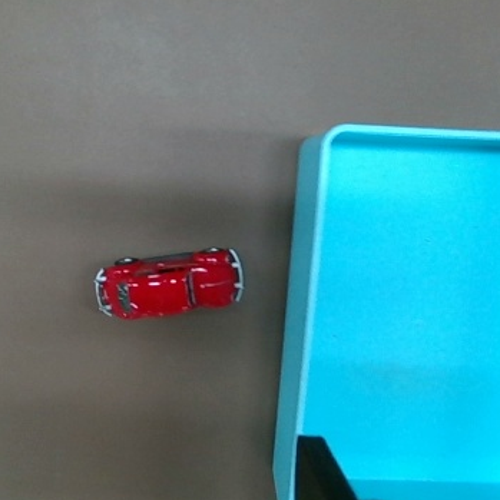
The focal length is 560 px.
Which way, right or left, is the wrong direction to pan the camera to centre the red beetle toy?
right

Between saying the red beetle toy is on the photo's right and saying it is on the photo's left, which is accurate, the first or the second?
the second

